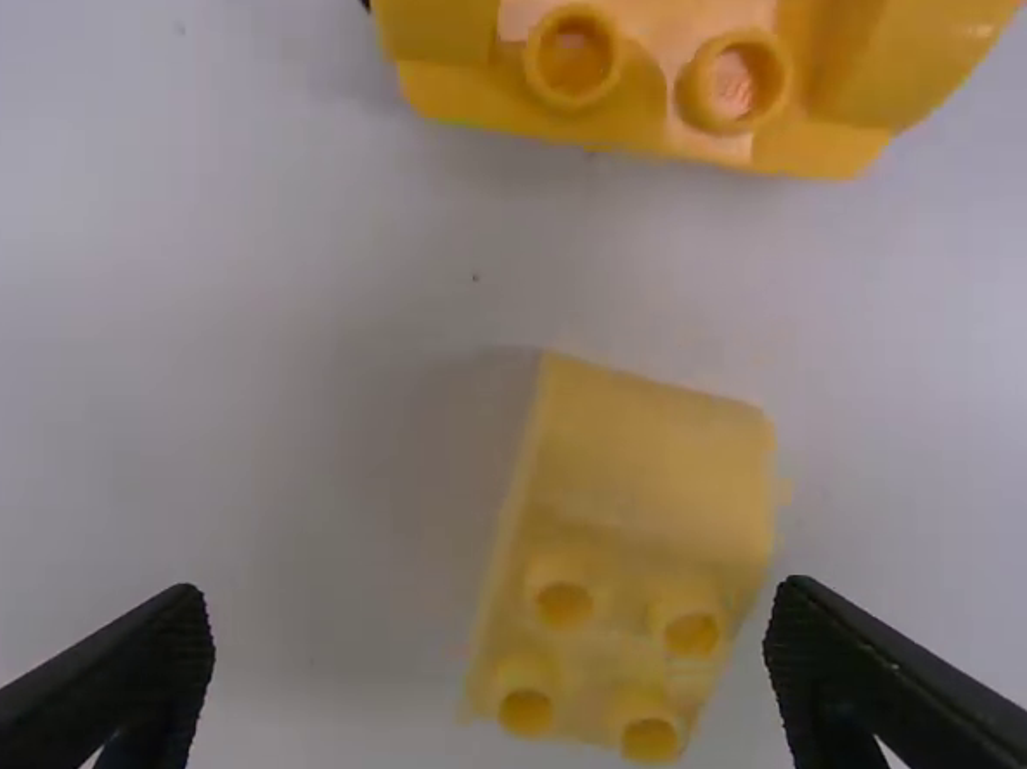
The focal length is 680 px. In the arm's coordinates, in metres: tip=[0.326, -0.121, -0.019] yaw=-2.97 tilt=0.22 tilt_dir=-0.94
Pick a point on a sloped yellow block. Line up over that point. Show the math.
Sloped yellow block: at (629, 525)
Spot straight below the gripper: (491, 619)
Gap right in the picture ≈ 0.018 m
Gap up in the picture ≈ 0.019 m
Picture right, in the arm's axes = (cos(yaw), sin(yaw)) = (cos(-2.97), sin(-2.97)) = (-0.985, -0.171)
Picture up, in the arm's axes = (-sin(yaw), cos(yaw)) = (0.171, -0.985)
Move = gap right × picture right + gap up × picture up = 0.018 × (-0.985, -0.171) + 0.019 × (0.171, -0.985) = (-0.014, -0.022) m
Target = tip + move = (0.326, -0.121) + (-0.014, -0.022) = (0.312, -0.143) m
Length of the move = √((-0.014)² + (-0.022)²) = 0.026 m
Lined up to begin with (within 0.02 m)? 0.026 ≥ 0.02, so no
